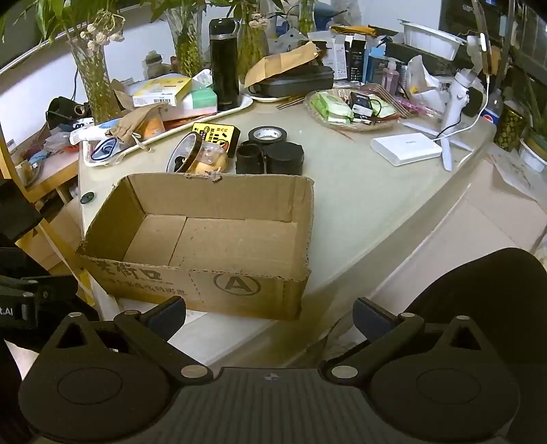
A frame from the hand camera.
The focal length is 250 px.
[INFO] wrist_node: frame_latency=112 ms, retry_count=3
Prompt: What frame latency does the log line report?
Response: 112 ms

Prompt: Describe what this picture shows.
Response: A cluttered pale table holds an open cardboard box, rolls of tape, glass vases with plant stems and other household items, with a black gripper in the foreground.

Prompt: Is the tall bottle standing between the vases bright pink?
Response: No, it's black.

Prompt: Compute the depth of the cardboard box near (x=219, y=191) in camera coordinates. Use a full sentence.
Response: The range from the camera to the cardboard box near (x=219, y=191) is 29.6 centimeters.

